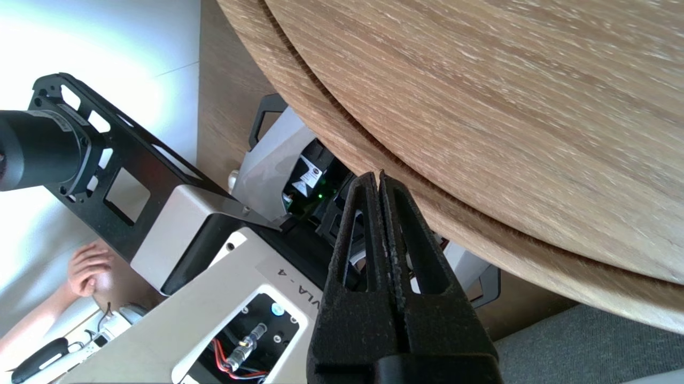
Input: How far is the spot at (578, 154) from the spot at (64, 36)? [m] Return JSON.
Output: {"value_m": 0.961}
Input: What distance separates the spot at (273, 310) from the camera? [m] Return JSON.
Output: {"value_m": 0.426}
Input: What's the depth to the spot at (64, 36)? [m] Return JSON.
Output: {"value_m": 0.724}
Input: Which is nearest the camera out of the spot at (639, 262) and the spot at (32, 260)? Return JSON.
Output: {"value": "spot at (639, 262)"}
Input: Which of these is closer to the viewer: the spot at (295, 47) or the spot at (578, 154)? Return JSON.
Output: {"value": "spot at (578, 154)"}
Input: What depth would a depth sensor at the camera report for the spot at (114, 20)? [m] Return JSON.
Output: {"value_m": 0.783}
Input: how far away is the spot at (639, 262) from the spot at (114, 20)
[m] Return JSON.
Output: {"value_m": 1.007}
